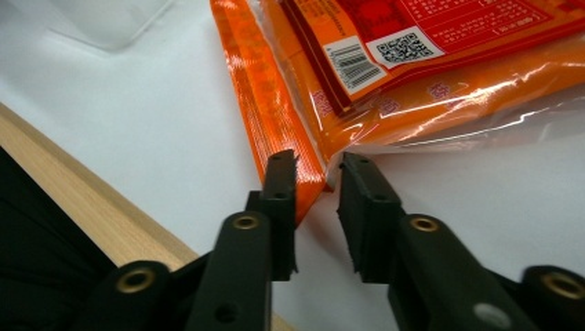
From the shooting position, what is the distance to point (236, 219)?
0.239ft

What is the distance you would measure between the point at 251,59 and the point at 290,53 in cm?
2.2

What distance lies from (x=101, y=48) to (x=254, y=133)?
17.9 centimetres

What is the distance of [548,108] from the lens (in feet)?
0.362

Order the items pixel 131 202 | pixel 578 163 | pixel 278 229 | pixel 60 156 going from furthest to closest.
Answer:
pixel 60 156 > pixel 131 202 > pixel 578 163 > pixel 278 229

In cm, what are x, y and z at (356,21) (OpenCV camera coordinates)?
(3.2, -7.2, 14.9)

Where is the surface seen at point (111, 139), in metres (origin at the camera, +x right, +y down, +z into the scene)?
(-0.109, -0.015, 0.179)

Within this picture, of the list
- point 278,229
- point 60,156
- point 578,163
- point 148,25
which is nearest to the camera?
point 278,229

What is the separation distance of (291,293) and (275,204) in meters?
0.057

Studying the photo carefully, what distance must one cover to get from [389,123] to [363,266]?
0.053 metres

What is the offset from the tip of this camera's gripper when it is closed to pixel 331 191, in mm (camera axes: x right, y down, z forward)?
(7, 3, 5)

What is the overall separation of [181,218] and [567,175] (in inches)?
6.39

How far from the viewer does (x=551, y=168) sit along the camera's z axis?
0.117 meters

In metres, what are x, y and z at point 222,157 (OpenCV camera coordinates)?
(-0.035, -0.004, 0.154)

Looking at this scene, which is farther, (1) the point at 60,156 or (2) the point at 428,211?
(1) the point at 60,156

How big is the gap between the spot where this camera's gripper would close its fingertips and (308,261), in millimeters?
33

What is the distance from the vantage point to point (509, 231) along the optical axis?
110mm

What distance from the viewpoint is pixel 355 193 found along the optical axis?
8.3 cm

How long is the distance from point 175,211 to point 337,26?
4.72 inches

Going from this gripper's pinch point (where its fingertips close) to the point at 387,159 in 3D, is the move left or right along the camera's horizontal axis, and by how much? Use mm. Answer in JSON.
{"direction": "right", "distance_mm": 29}

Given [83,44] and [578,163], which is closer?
[578,163]

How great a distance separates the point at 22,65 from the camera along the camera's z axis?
0.809ft

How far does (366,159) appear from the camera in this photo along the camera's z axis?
94 mm

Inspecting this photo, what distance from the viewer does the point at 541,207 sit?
111 mm

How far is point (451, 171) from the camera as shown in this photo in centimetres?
12.0

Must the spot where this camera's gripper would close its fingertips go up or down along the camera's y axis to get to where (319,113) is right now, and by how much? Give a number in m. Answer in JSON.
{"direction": "up", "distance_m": 0.026}

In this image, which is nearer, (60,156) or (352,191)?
(352,191)
